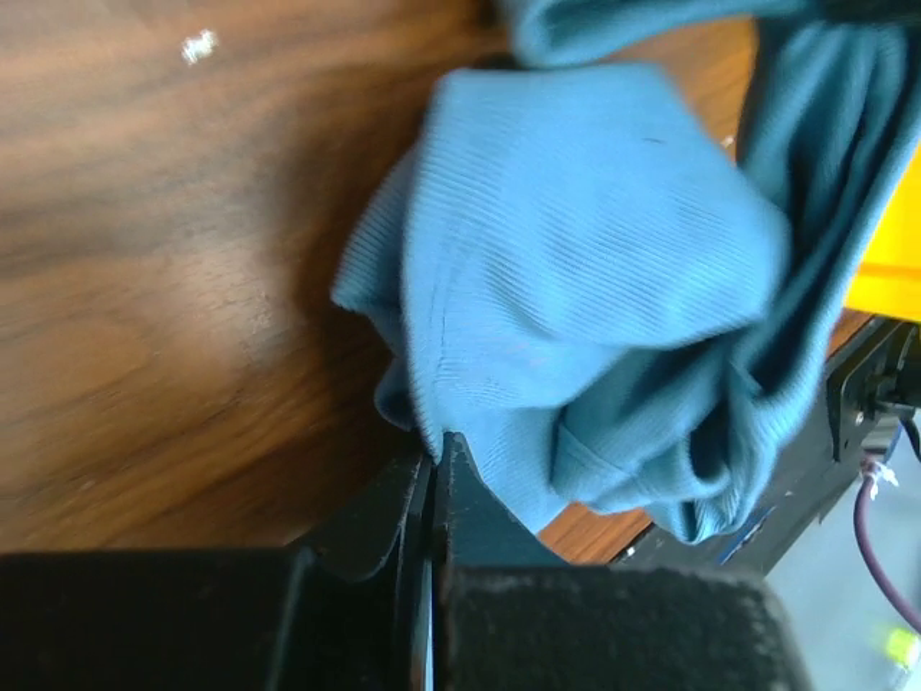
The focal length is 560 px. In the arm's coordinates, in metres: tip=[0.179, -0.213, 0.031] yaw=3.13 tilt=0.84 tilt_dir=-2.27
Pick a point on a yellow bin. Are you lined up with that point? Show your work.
Yellow bin: pixel (887, 281)
Spot straight below the gripper: (391, 415)
Gap right in the image ≈ 0.294 m
Gap up in the image ≈ 0.027 m
Image right, in the arm's axes = (cos(yaw), sin(yaw)) = (cos(3.13), sin(3.13)) = (-1.000, 0.012)
Image up, in the arm's axes = (-sin(yaw), cos(yaw)) = (-0.012, -1.000)
Move = gap right * image right + gap up * image up = 0.294 * (-1.000, 0.012) + 0.027 * (-0.012, -1.000) = (-0.294, -0.023) m
New position = tip + move = (0.179, -0.213) + (-0.294, -0.023) = (-0.115, -0.236) m
Distance to move = sqrt((-0.294)^2 + (-0.023)^2) = 0.295 m
Lined up (within 0.02 m)? 0.295 >= 0.02, so no
